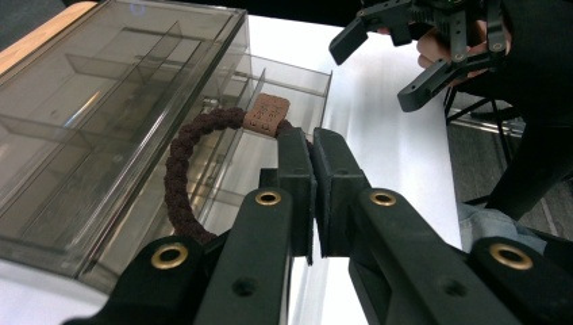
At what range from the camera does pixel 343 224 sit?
0.084 meters

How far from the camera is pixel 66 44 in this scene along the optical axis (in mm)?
245

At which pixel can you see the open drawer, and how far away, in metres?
(291, 75), 0.292 metres

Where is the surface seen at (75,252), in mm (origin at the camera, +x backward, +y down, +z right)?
(-125, 39, -91)

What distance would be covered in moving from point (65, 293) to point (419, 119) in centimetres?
36.6

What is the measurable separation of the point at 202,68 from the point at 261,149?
4.46 inches

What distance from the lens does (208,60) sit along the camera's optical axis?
0.699 ft

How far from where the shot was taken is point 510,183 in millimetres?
448

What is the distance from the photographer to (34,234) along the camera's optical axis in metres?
0.132

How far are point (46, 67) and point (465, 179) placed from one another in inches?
47.71

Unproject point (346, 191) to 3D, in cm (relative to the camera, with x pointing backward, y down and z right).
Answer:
(-8.2, 0.8, 1.7)

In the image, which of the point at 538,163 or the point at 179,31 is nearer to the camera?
the point at 179,31

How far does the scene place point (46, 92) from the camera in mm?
219

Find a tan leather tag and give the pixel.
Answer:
(265, 114)

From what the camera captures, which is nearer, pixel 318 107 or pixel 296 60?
pixel 318 107

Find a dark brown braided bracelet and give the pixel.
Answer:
[181,168]

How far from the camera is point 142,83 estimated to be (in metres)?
0.227

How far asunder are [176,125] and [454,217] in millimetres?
244

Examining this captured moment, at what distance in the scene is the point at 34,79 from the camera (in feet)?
0.716

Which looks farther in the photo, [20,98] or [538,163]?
[538,163]
